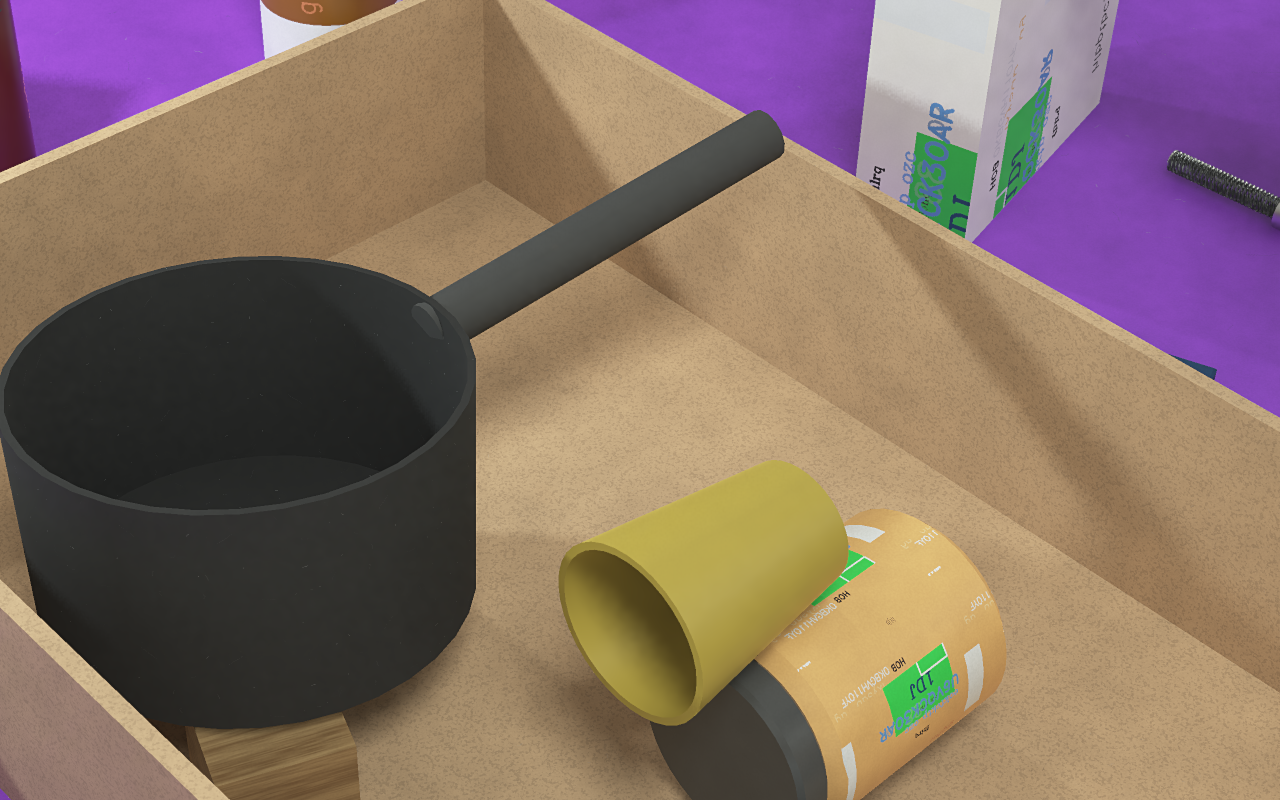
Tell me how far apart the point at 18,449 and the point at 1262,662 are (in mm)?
481

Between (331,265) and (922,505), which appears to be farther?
(922,505)

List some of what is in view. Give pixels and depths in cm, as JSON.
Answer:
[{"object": "cup", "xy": [711, 579], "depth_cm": 72.6}, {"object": "pot", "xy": [280, 427], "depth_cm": 91.0}]

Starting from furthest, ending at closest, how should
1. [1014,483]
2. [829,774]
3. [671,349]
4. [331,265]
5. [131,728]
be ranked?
[671,349], [1014,483], [331,265], [829,774], [131,728]

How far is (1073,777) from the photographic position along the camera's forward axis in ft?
2.777

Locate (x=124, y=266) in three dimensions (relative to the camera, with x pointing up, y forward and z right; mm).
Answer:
(59, 991, -228)

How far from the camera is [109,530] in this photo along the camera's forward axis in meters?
0.742

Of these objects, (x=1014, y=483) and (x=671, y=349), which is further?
(x=671, y=349)

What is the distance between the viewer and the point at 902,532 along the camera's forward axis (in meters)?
0.823

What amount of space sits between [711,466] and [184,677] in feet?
0.935

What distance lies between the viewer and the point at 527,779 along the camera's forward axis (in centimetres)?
83.7

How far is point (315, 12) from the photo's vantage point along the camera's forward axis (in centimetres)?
117.3

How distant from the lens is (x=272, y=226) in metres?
1.045

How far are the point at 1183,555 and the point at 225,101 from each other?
0.453 metres

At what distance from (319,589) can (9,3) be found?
1.337 feet

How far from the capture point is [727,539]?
738 millimetres

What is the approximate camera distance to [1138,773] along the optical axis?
849mm

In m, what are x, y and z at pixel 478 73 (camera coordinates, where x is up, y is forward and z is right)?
(0.160, 1.095, -0.079)
